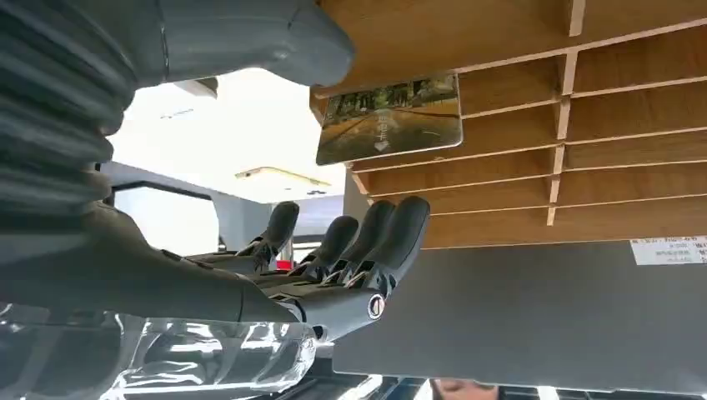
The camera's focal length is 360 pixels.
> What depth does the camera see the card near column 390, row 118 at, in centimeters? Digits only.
12.6
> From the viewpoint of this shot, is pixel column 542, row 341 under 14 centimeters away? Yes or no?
No
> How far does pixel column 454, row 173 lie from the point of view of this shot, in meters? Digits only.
0.187
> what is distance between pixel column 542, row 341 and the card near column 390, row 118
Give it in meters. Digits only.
0.246
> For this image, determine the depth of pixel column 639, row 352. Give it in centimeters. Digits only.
25.8
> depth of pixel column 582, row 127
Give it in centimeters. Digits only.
15.1
